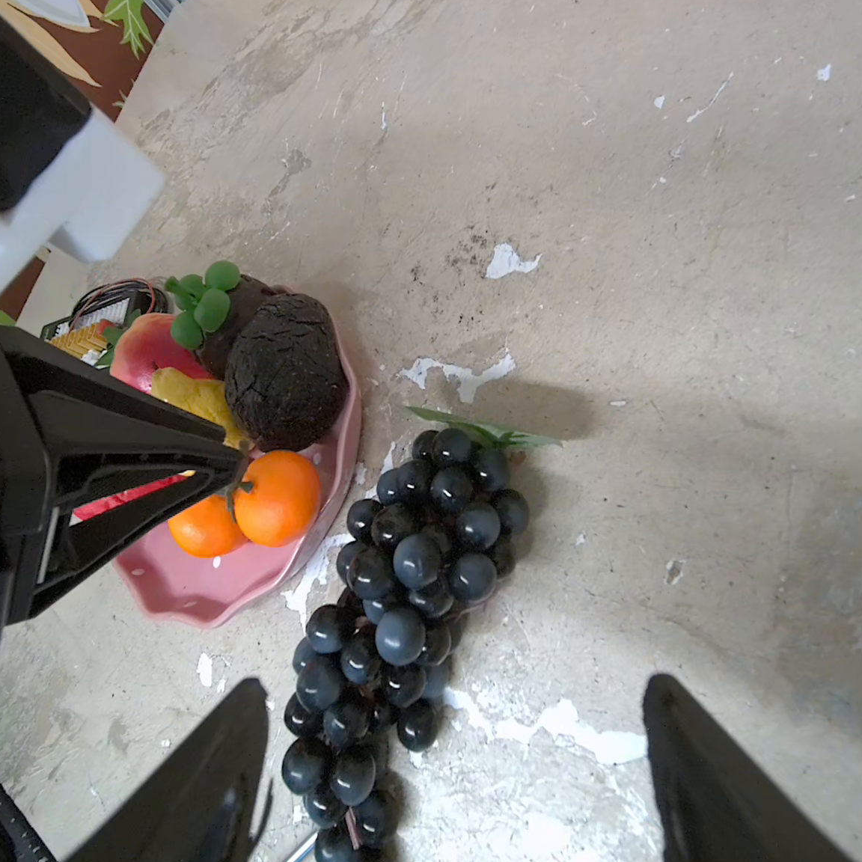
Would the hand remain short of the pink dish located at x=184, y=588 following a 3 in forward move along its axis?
Yep
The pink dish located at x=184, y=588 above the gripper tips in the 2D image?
Yep.
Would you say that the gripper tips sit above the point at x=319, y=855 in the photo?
Yep.
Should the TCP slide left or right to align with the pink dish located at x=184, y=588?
Left, I think.
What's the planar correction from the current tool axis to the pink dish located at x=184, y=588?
Move 6.2 in to the left and 5.0 in down.
